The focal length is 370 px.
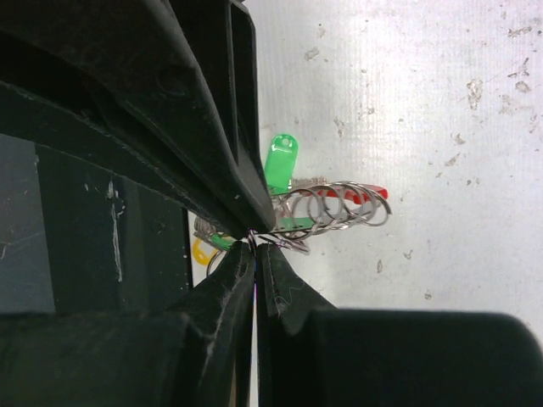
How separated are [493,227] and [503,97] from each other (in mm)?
96

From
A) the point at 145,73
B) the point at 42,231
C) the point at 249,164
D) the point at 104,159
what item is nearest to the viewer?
the point at 145,73

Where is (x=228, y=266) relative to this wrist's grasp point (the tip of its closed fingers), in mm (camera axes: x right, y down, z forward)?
(-6, 1, -40)

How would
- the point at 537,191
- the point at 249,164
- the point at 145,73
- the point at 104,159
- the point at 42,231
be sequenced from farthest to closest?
the point at 42,231 > the point at 537,191 > the point at 249,164 > the point at 104,159 > the point at 145,73

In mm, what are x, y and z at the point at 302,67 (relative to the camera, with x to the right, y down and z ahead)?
(24, -105, 284)

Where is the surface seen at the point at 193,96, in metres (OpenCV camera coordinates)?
(-0.018, -0.025, 0.084)

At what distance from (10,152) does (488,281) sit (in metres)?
0.42

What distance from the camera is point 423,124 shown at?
0.28 m

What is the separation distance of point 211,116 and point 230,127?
0.02 metres

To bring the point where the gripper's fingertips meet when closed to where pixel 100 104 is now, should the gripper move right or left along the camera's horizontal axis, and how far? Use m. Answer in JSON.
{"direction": "left", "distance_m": 0.033}

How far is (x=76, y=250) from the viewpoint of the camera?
1.079 ft

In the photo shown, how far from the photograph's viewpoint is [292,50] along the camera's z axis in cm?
28.3

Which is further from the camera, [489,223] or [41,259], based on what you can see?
[41,259]

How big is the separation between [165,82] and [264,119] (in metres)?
0.22

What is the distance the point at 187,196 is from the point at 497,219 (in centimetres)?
25.9

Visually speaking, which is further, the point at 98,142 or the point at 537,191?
the point at 537,191

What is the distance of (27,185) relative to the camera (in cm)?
32.6

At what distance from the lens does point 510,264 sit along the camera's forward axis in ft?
0.93

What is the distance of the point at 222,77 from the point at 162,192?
39 millimetres

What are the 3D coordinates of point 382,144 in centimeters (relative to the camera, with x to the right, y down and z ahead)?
(8.5, -4.5, 28.5)

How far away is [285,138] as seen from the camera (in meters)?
0.29

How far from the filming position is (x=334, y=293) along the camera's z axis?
0.30 m

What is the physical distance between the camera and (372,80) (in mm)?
279

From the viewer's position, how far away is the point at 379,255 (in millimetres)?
296

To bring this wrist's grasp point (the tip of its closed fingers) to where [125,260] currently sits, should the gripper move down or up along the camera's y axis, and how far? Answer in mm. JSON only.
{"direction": "down", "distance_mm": 33}

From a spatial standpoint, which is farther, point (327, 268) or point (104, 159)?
point (327, 268)

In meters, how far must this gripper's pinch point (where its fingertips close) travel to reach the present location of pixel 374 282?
0.18
